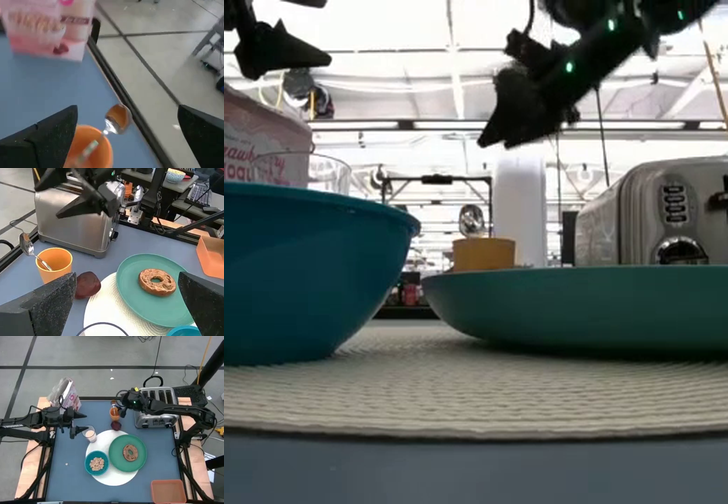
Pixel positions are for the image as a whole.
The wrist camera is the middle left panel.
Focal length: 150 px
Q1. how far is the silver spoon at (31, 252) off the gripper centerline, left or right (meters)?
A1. left by 0.197 meters

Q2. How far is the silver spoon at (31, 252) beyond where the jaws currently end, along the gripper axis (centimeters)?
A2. about 21.3 centimeters

